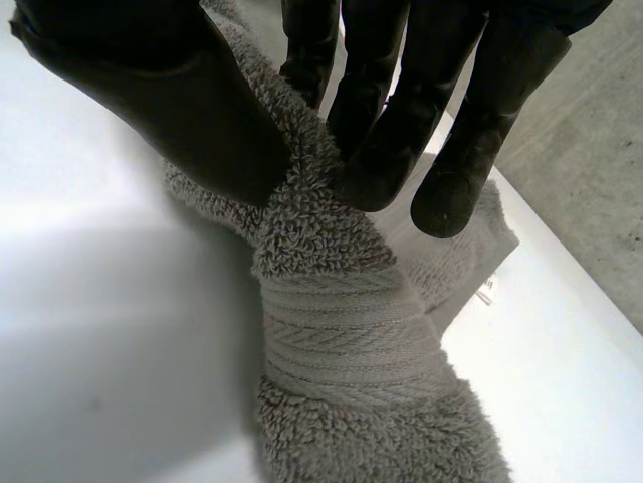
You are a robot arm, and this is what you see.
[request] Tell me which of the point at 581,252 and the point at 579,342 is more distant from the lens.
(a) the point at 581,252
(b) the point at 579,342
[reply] (a)
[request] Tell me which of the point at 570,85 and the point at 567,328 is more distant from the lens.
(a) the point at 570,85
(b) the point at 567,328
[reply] (a)
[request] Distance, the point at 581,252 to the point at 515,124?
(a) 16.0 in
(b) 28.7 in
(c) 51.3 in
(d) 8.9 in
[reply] (d)
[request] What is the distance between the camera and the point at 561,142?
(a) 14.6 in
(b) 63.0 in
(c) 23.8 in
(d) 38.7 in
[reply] (c)
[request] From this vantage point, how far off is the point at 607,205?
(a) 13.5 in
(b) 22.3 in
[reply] (b)
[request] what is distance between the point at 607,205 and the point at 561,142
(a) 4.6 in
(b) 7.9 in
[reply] (a)
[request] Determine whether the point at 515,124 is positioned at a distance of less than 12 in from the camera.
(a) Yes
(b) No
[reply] (b)
